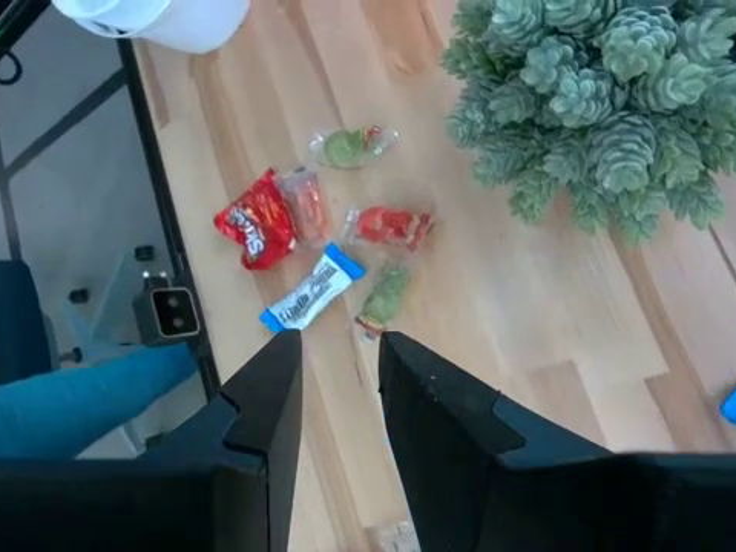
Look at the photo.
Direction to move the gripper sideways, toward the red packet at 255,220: left.
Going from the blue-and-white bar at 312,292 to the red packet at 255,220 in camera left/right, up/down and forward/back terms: 4.6 centimeters to the left, 5.7 centimeters up and 2.7 centimeters forward.
